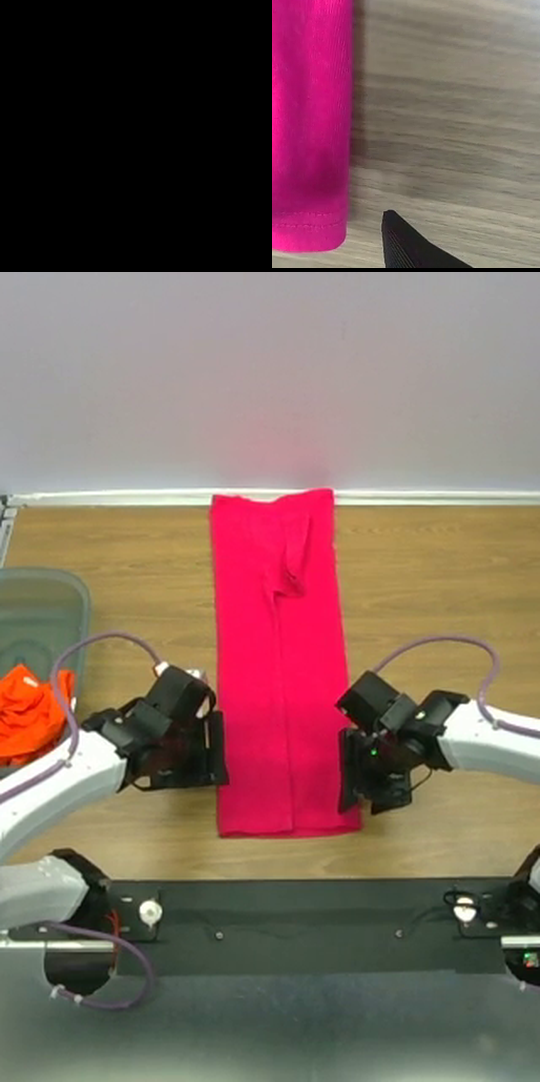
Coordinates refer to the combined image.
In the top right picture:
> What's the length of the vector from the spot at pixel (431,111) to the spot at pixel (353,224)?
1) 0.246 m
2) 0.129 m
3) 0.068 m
3)
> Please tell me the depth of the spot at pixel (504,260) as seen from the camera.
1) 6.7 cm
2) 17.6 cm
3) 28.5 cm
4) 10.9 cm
2)
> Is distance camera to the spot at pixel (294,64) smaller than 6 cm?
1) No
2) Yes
1)
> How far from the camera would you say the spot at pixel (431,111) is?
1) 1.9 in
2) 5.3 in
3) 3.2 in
2)
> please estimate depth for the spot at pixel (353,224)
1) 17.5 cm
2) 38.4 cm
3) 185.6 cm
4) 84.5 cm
1)
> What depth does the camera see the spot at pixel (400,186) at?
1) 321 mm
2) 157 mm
2)
